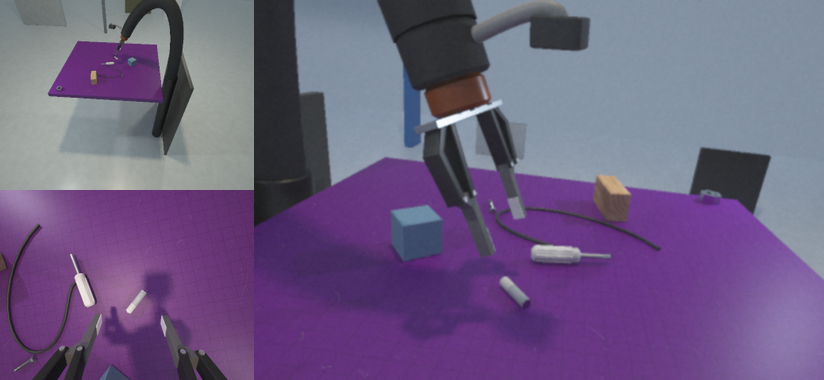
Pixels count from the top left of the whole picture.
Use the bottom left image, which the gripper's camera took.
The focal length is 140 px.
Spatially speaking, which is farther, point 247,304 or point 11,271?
point 11,271

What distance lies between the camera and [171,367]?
22.5cm

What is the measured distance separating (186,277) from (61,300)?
22.0 cm

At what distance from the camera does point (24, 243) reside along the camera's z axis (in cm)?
25.0

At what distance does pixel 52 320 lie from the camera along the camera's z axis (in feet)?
0.804

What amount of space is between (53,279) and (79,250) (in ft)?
0.234

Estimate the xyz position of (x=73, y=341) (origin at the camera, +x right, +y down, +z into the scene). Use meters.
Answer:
(-0.094, 0.100, 0.240)

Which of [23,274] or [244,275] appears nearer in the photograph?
[244,275]

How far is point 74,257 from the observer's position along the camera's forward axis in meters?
0.246

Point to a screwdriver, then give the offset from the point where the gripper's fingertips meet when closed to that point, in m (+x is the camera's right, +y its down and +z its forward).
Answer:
(83,286), offset (-0.077, -0.041, 0.054)

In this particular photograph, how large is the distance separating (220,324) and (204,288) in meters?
0.062

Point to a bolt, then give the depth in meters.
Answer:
(26, 363), 0.239 meters

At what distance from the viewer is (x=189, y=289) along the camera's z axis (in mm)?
227

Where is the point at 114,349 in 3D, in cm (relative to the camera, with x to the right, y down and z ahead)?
(-2.1, 11.1, 23.4)

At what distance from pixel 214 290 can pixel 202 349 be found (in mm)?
98

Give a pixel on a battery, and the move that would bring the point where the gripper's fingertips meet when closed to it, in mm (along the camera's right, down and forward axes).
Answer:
(136, 301), offset (10, -15, 53)

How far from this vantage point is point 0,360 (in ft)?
0.822

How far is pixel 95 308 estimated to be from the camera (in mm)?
239

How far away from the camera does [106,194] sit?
245mm
